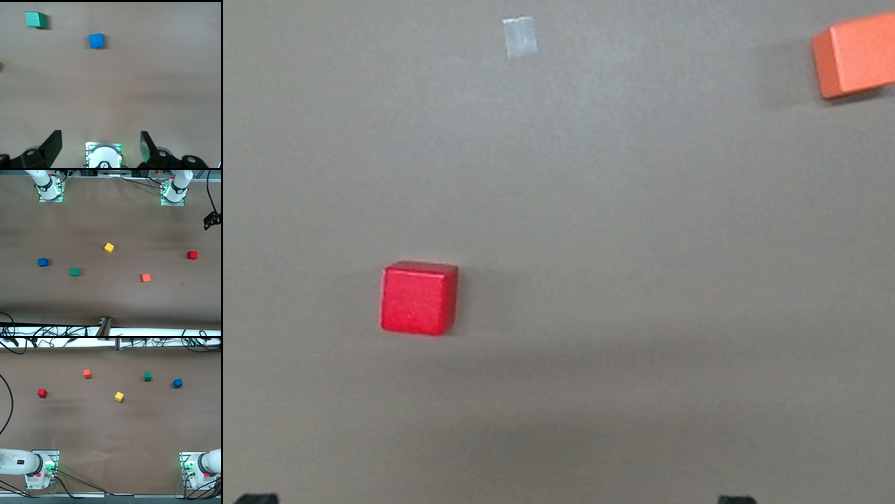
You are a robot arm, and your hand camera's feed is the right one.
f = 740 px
Question: I'd like the distance from the camera to the red block located at [419, 298]. (in metres)
Answer: Approx. 0.559m

Question: Could you estimate how far pixel [352, 158] is from the camera? (in metres)
Answer: Approx. 0.600m

Question: Estimate depth: pixel [611, 390]. (in metres)
Answer: Approx. 0.612m

Question: From this vantage point, how far off is pixel [872, 120]? (in metres)
Answer: Approx. 0.581m

Question: Give me the range from the camera to pixel [565, 233]. (in metres)
Answer: Approx. 0.600m

